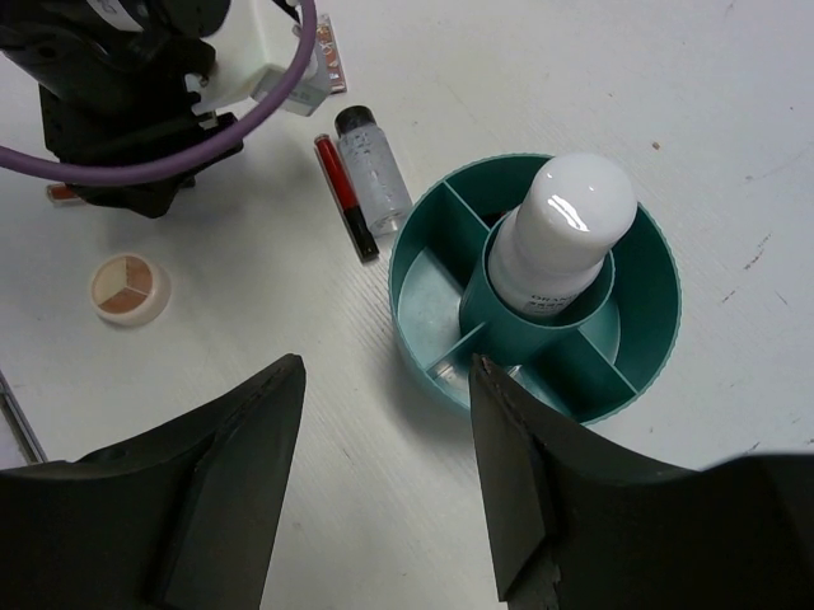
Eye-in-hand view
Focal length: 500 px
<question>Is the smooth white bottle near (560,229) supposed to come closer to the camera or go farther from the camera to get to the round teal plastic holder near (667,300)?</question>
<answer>Farther</answer>
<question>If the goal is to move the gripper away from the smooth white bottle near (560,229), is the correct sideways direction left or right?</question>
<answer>Left</answer>
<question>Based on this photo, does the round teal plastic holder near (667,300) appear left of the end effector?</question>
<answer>No</answer>
